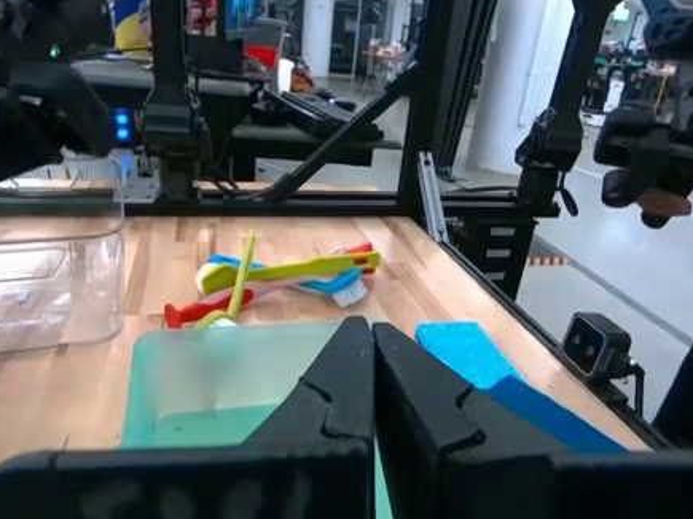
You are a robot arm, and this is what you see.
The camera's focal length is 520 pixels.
> Would pushing the blue brush near x=458, y=343 to the right, as seen from the camera, move it toward the red brush handle near x=185, y=314?
No.
> If you covered the half of the photo that does show the blue brush near x=458, y=343, which half would stay visible, left or right?
Left.
> Which way, right or left, should a helper shove the red brush handle near x=185, y=314, as seen by the camera, so the gap between it and the gripper grows?
Left.
